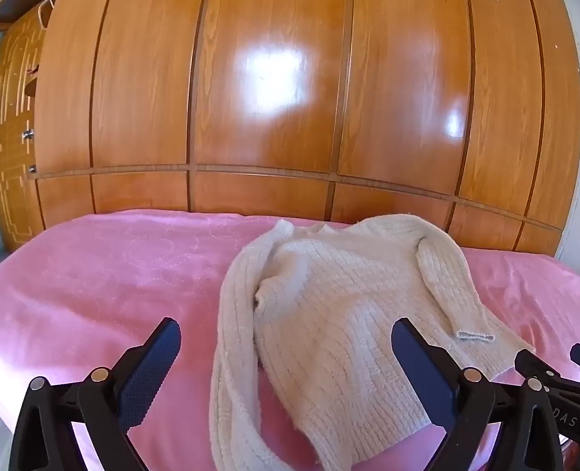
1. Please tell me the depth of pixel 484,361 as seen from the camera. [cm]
28.2
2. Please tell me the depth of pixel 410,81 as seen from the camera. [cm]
61.5
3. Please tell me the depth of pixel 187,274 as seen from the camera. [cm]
44.8
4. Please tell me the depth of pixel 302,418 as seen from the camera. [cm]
19.1
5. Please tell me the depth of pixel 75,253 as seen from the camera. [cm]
45.1
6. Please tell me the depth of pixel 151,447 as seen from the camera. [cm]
16.1
